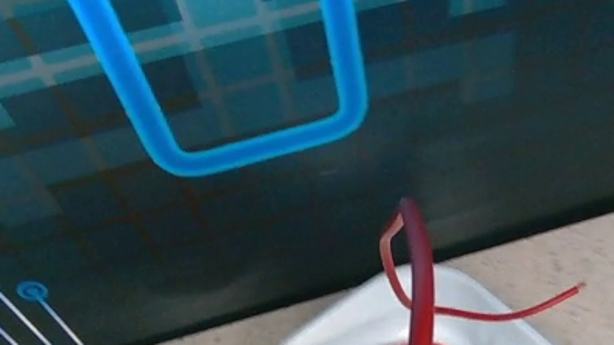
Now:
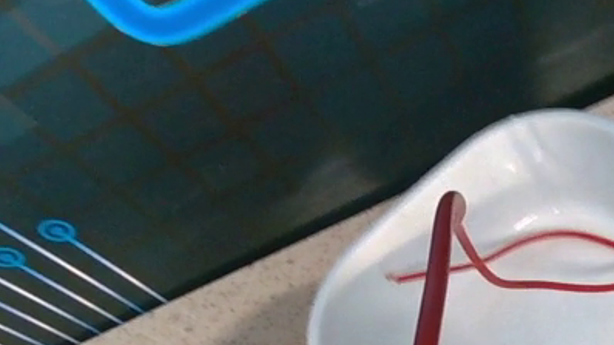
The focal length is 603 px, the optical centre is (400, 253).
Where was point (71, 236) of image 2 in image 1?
[42, 297]
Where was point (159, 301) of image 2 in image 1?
out of view
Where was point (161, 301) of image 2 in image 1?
out of view
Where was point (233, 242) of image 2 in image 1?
[172, 318]
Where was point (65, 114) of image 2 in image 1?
[86, 208]
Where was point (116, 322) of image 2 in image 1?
out of view
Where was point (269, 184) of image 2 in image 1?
[217, 278]
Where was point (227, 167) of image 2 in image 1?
[191, 262]
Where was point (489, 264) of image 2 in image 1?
out of view
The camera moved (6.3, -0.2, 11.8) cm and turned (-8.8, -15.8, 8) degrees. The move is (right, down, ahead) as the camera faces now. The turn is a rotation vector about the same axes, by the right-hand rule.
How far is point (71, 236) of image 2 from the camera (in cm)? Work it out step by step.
Match in image 1: (42, 297)
Lens distortion: small
Corrected for the turn = (42, 297) rotated by (8.8, 15.8, -8) degrees = (242, 237)
Disparity in x = 242 - 71 = 171 px
Pixels from centre = 242 - 400 = -158 px
Depth = (focal length × move right - pixels from centre × move ahead) / disparity = (603 × 6.3 - (-158) × 11.8) / 171 = (3798.9 - (-1864.4)) / 171 = 5663.3 / 171 = 33.1 cm
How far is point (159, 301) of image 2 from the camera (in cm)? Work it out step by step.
Match in image 1: out of view, so can't triangulate
Estimated depth ≈ 39.4 cm
